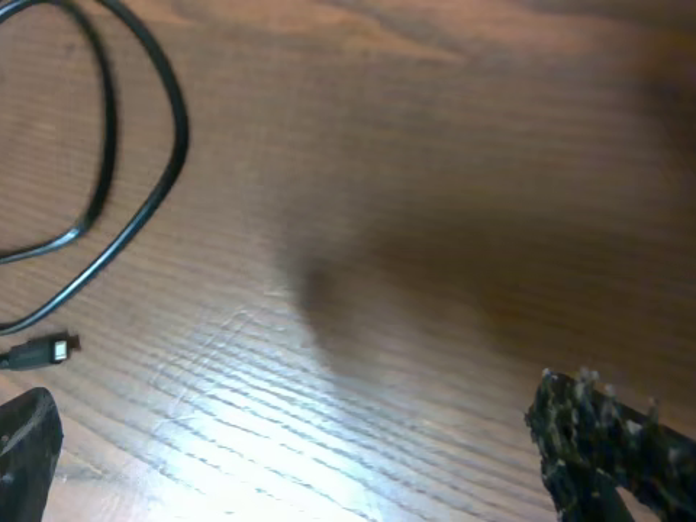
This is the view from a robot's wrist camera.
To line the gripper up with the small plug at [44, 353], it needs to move four inches to the left.
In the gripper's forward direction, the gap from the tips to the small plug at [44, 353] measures three inches.
